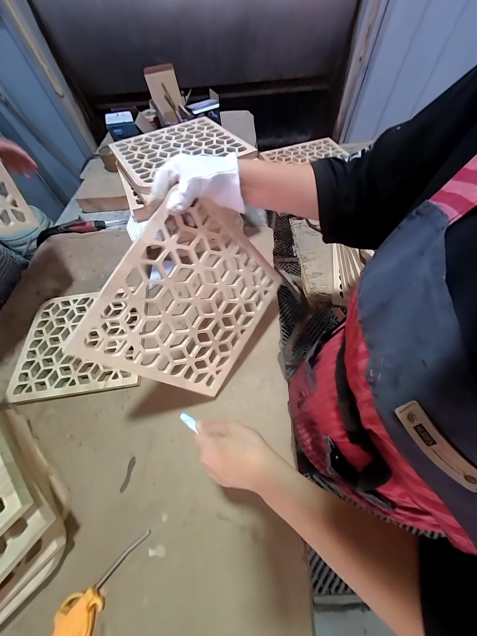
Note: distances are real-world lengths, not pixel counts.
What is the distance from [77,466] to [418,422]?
558mm

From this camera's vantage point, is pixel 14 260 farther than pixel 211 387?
Yes

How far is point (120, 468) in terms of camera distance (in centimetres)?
41.3

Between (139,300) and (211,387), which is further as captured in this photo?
(211,387)

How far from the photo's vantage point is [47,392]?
47.6 centimetres

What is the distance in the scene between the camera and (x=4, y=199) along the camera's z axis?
0.44 metres

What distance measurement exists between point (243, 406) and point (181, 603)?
29.4cm

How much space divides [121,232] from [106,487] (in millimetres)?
739

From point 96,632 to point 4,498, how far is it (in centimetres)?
24.5

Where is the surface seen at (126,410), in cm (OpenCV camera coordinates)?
(-24.4, 20.3, 46.4)

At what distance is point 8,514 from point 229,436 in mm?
308

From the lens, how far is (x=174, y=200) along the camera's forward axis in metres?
0.29

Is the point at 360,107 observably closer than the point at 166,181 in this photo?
No

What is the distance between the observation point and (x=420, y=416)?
5.76 inches

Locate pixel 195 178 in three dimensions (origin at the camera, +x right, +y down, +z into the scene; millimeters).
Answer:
(-56, -181, 276)

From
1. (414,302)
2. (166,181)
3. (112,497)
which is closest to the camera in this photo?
(414,302)

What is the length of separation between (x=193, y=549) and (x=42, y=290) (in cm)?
75.3

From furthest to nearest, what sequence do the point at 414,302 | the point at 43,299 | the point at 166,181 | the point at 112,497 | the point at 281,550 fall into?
the point at 43,299 → the point at 112,497 → the point at 281,550 → the point at 166,181 → the point at 414,302

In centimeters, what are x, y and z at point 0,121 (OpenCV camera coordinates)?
(-158.9, -131.1, 141.9)

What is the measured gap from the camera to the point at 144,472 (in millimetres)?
410

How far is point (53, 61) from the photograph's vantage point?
1.30 meters

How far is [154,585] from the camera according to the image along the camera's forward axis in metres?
0.34

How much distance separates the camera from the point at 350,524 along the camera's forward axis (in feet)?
0.65
